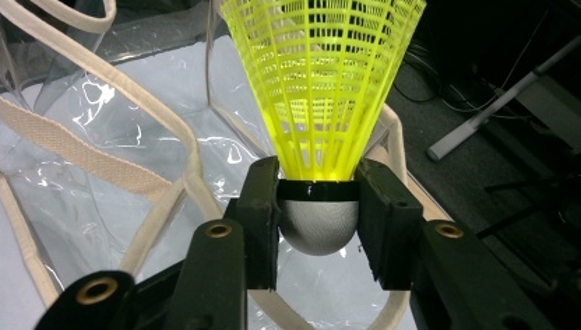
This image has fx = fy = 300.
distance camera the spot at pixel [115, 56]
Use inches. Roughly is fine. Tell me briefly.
From the lens, the spot at pixel [115, 56] is about 15 inches away.
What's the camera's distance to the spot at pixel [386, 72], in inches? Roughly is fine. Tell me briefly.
Along the camera's viewing axis, the spot at pixel [386, 72] is 3 inches out.
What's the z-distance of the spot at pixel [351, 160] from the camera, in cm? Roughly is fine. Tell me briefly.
Along the camera's viewing axis, the spot at pixel [351, 160] is 9 centimetres out.
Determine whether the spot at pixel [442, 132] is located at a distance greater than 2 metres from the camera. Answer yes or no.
no
